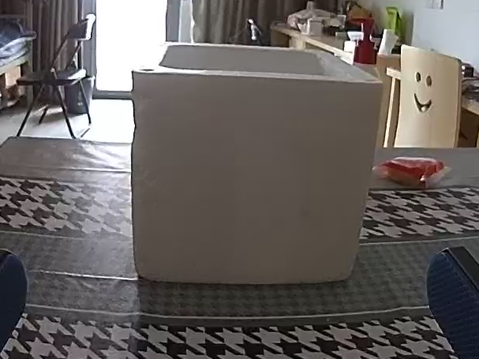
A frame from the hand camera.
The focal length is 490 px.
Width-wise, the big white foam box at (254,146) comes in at 168 millimeters.
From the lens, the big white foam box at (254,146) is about 325 millimeters away.
